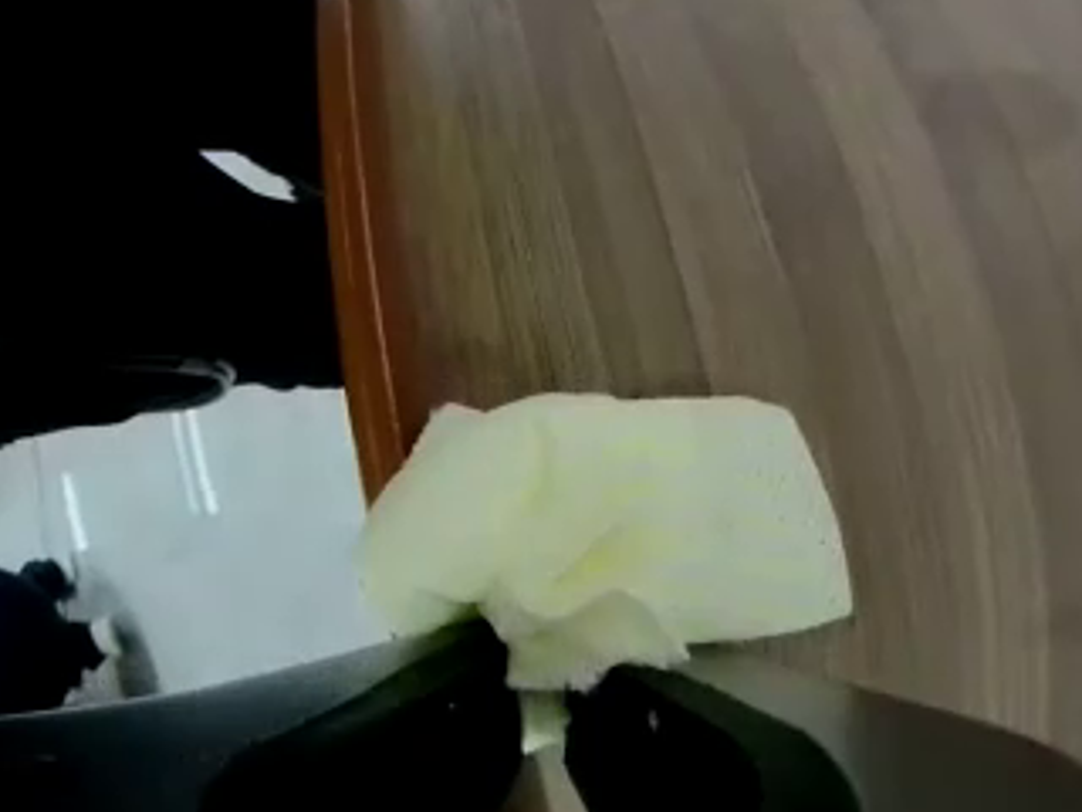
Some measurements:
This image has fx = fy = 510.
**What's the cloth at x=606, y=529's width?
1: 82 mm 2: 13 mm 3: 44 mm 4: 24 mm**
3

